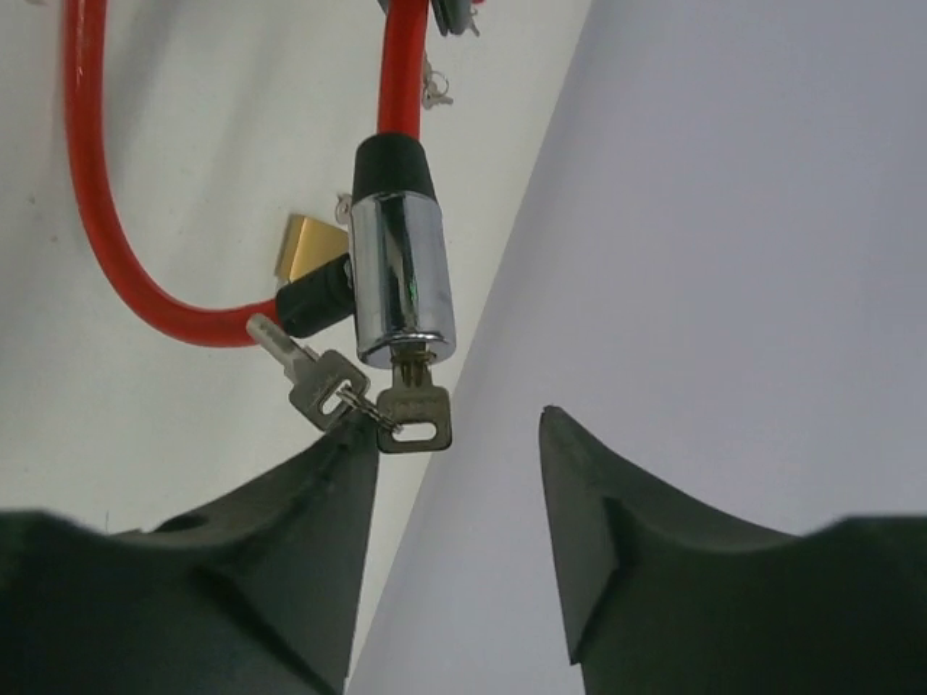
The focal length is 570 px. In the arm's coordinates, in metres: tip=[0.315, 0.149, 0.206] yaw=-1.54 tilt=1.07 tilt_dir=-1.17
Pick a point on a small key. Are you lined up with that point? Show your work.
Small key: pixel (320, 377)
Where the gripper would land if lowered straight down: (62, 268)
Gap right in the image ~ -0.018 m (as if seen from straight overhead; perspective puts the point's pixel right of the landing spot)
Gap up in the image ~ 0.014 m (as if seen from straight overhead; perspective puts the point's pixel below the landing spot)
Image right, in the arm's axes = (cos(yaw), sin(yaw)) = (cos(-1.54), sin(-1.54)) = (0.031, -1.000)
Image up, in the arm's axes = (-sin(yaw), cos(yaw)) = (1.000, 0.031)
Move = gap right * image right + gap up * image up = -0.018 * (0.031, -1.000) + 0.014 * (1.000, 0.031) = (0.013, 0.018) m
Target = tip + move = (0.315, 0.149) + (0.013, 0.018) = (0.328, 0.167) m
Length of the move = sqrt(0.013**2 + 0.018**2) = 0.022 m
Lined up (within 0.02 m)? 0.022 >= 0.02, so no
